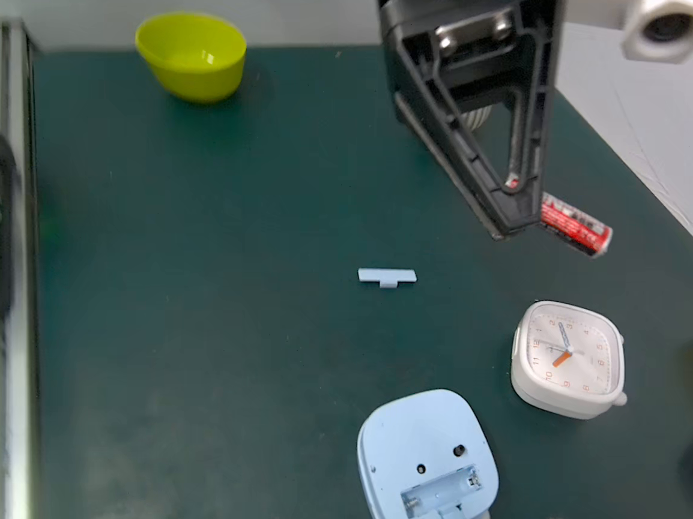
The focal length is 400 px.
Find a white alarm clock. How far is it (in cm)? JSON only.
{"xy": [570, 343], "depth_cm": 37.7}
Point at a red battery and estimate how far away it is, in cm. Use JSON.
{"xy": [582, 230], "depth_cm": 18.1}
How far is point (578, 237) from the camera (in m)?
0.182
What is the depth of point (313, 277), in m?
0.401
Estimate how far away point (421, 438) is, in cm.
29.7
